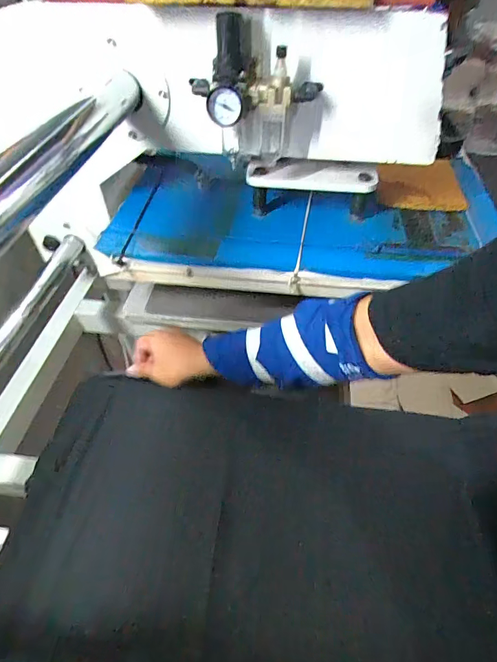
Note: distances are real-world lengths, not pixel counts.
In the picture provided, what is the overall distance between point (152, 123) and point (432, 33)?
43.9 centimetres

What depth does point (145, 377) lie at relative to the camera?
1.779 feet

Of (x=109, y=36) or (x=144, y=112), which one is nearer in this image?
(x=109, y=36)

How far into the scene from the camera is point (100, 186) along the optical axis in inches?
23.98

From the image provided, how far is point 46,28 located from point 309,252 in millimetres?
416

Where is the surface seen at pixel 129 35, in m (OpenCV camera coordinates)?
(-0.134, -0.334, 0.423)

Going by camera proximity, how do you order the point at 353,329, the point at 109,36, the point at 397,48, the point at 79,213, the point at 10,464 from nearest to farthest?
1. the point at 353,329
2. the point at 109,36
3. the point at 397,48
4. the point at 10,464
5. the point at 79,213

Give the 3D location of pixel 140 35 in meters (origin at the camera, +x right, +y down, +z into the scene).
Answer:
(-0.122, -0.333, 0.422)

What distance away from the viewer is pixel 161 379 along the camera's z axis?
0.525 metres

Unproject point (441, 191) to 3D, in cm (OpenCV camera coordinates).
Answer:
(29.9, -21.6, 58.2)

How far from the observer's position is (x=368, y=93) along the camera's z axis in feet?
1.873

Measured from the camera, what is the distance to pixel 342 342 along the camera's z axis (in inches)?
15.69

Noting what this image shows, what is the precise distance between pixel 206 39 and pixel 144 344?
38.4cm

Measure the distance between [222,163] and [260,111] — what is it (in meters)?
0.142

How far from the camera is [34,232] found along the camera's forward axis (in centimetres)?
68.0

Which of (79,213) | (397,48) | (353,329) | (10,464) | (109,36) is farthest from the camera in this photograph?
(79,213)

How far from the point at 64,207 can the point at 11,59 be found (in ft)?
0.703

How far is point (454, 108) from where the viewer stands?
473 mm

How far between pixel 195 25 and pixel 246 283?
0.302 meters

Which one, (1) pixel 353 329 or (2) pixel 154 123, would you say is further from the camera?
(2) pixel 154 123

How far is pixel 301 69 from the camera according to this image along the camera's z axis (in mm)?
428

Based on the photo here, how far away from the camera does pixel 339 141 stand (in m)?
0.593

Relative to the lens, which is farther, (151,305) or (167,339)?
(151,305)
